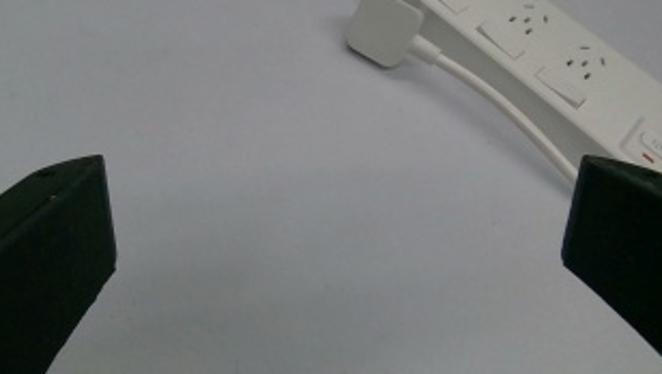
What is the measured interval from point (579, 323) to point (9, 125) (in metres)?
0.28

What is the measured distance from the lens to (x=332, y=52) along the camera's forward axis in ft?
0.91

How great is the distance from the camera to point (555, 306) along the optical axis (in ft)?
0.74

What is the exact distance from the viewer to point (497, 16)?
294 mm

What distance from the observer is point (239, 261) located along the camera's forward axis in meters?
0.20

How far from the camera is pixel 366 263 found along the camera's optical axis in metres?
0.21

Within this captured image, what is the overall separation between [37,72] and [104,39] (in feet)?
0.12

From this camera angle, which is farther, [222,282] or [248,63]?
[248,63]

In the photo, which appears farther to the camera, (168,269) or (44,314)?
(168,269)

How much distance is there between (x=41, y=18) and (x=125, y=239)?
13.8 centimetres

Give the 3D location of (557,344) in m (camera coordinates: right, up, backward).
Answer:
(0.102, -0.071, -0.218)

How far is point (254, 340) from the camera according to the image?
0.18 metres

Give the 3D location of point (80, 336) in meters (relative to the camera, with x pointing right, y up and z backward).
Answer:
(-0.092, -0.055, -0.168)

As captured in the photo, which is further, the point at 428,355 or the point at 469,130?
the point at 469,130

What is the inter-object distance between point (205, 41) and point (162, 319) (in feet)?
0.50

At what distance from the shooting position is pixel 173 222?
0.652 ft

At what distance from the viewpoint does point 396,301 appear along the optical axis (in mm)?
208

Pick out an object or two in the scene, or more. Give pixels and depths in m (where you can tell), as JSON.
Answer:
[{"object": "switch", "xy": [658, 145], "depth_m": 0.263}, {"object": "power strip", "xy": [542, 44], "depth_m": 0.290}, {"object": "cord", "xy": [499, 104]}]
